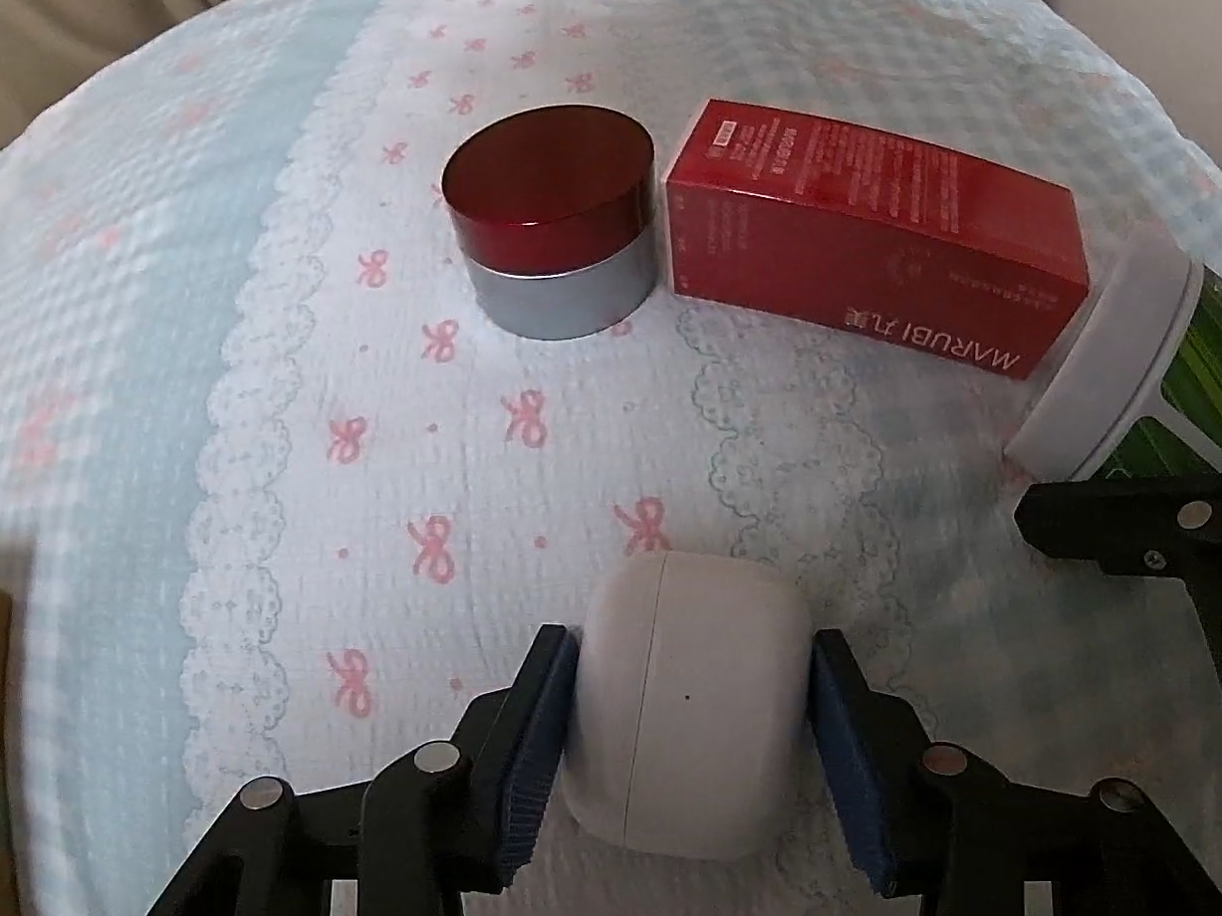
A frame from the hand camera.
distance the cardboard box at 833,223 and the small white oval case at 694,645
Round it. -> 4 in
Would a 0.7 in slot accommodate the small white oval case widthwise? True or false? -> False
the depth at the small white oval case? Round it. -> 4 in
